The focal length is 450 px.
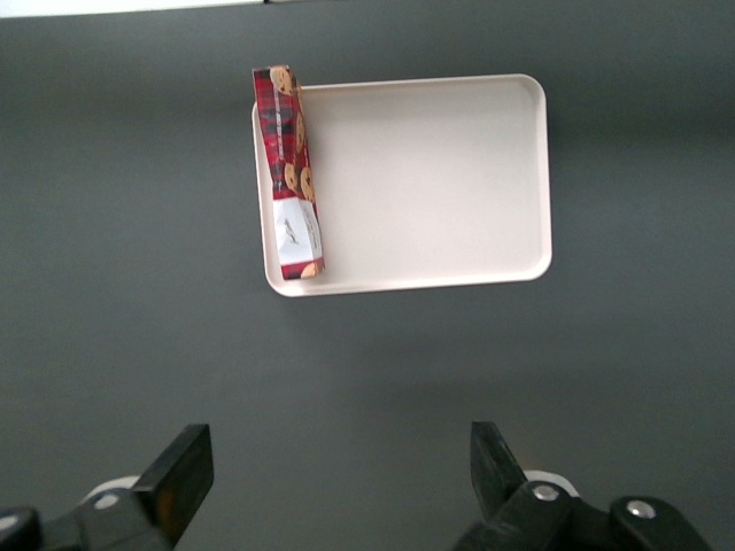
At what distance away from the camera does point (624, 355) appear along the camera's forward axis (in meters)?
0.581

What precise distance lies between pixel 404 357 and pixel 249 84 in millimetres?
394

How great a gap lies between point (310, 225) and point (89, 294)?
303mm

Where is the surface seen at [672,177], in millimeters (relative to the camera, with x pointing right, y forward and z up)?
(384, 564, 133)

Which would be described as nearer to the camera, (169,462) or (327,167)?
(169,462)

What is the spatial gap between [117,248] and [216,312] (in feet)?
0.483

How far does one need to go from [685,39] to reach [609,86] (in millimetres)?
107

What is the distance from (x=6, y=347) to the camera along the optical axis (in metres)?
0.565

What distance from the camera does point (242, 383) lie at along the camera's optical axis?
575 millimetres

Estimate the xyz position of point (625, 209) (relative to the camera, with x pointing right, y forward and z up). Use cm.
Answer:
(32.5, 56.6, 9.2)

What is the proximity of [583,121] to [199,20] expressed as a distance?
1.612 feet

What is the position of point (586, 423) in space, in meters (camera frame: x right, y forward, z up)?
(0.286, 0.587, -0.188)

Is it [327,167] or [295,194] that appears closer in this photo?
[295,194]

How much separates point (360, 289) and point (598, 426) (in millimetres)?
366

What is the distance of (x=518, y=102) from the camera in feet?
1.808

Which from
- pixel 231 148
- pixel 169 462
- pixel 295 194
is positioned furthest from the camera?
pixel 231 148

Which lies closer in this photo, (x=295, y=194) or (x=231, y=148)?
(x=295, y=194)

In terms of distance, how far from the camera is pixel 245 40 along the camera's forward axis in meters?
0.541

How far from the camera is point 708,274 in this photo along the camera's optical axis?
575 mm

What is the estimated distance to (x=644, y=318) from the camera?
1.895 ft

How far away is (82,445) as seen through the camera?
578mm

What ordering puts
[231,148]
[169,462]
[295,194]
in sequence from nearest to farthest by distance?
[169,462] < [295,194] < [231,148]

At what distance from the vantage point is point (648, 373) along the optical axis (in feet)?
1.914
